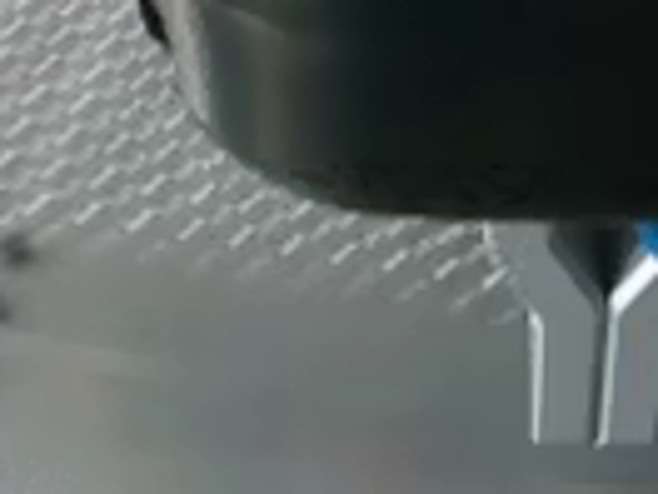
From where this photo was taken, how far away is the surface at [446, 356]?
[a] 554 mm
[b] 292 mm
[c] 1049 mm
a
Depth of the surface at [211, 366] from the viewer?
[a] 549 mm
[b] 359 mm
a
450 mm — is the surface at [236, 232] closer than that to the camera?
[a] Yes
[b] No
b
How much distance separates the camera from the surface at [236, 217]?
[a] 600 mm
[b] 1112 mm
a
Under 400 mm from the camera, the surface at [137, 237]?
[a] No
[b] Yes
a
